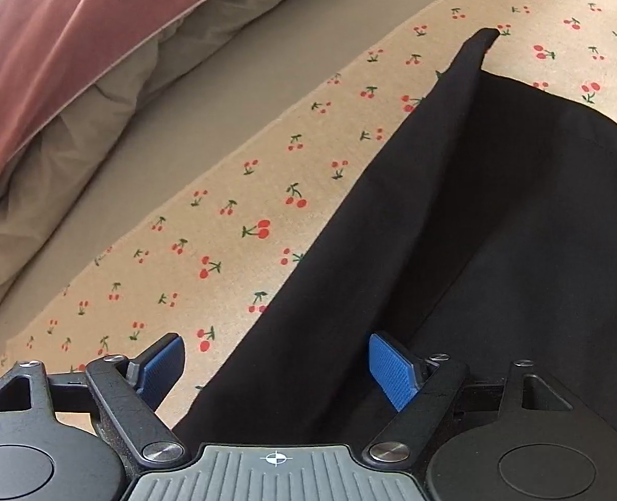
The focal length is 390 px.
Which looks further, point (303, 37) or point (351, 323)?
point (303, 37)

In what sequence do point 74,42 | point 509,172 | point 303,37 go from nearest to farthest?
point 509,172, point 74,42, point 303,37

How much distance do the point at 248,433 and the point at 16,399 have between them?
0.267 feet

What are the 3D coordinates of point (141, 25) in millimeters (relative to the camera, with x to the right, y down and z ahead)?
(-122, -169, 236)

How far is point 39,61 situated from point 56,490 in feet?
0.982

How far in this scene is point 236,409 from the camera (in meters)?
0.129

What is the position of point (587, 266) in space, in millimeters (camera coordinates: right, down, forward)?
(118, 7, 133)

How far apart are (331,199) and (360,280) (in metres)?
0.076

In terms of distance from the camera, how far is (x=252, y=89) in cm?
27.1

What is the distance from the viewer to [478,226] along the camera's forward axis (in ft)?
0.526

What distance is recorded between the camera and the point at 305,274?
14.2 centimetres

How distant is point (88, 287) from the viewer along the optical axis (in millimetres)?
248

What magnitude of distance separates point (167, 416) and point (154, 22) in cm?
27.0

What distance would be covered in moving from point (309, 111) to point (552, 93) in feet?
0.499

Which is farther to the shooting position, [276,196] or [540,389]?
[276,196]

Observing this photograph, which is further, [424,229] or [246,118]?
[246,118]

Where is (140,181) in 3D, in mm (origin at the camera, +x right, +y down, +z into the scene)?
(-128, -54, 275)

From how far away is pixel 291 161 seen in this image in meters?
0.226

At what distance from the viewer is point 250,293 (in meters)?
0.199

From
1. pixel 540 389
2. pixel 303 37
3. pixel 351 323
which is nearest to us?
pixel 540 389

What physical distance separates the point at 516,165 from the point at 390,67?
0.360 ft

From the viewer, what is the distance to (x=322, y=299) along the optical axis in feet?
0.454

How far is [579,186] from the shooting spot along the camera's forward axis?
0.147m
